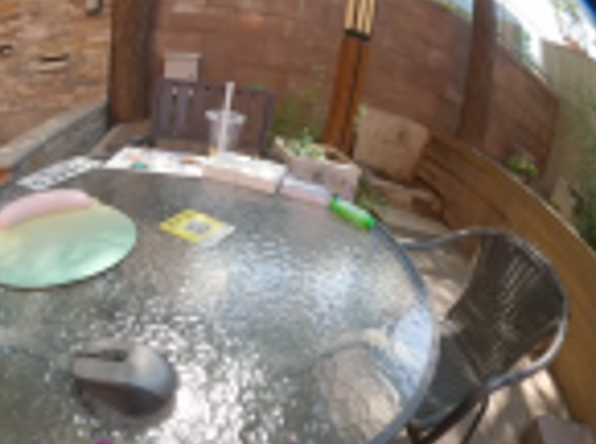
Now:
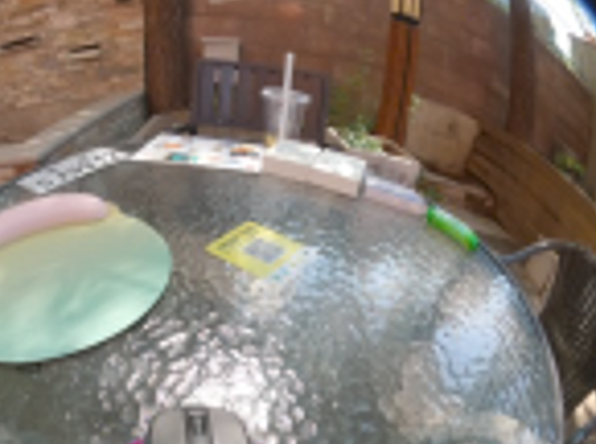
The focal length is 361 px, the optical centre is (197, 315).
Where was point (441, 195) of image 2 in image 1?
[387, 199]
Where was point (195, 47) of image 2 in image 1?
[157, 61]
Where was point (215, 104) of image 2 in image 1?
[172, 118]
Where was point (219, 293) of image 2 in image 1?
[168, 251]
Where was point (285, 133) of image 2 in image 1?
[224, 147]
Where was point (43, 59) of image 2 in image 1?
[14, 68]
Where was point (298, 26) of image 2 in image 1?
[257, 40]
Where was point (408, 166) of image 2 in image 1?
[348, 171]
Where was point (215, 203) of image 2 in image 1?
[166, 198]
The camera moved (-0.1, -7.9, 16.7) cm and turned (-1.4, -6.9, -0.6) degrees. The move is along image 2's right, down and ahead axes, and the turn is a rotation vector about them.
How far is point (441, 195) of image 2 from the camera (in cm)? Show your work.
Same point in image 1: (387, 199)
Lens distortion: too large to triangulate
Estimated depth ~ 242.8 cm
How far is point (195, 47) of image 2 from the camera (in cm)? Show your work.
Same point in image 1: (157, 61)
Lens distortion: too large to triangulate
Estimated depth ~ 260.8 cm
